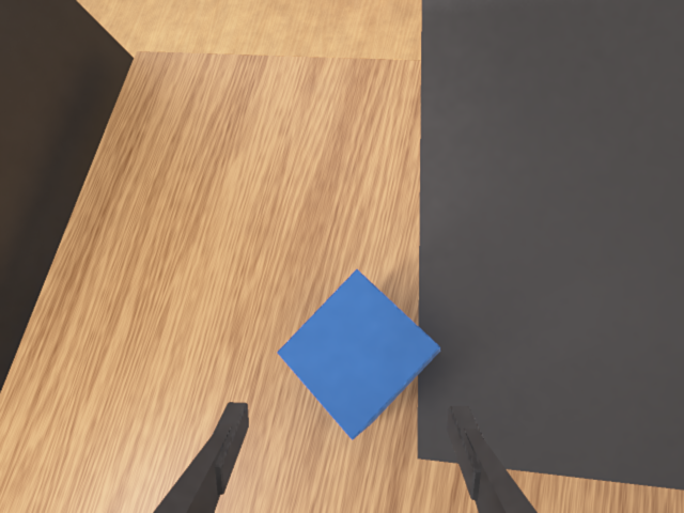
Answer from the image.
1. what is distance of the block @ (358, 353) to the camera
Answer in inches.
Somewhere near 7.6 in.
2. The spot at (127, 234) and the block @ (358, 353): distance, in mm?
227 mm or so.
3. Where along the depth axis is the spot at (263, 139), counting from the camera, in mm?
I'd estimate 309 mm.
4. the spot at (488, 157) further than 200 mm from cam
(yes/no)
Yes.
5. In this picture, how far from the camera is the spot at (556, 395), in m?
Somewhere near 0.217 m.
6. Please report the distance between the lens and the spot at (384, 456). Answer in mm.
It's roughly 231 mm from the lens.
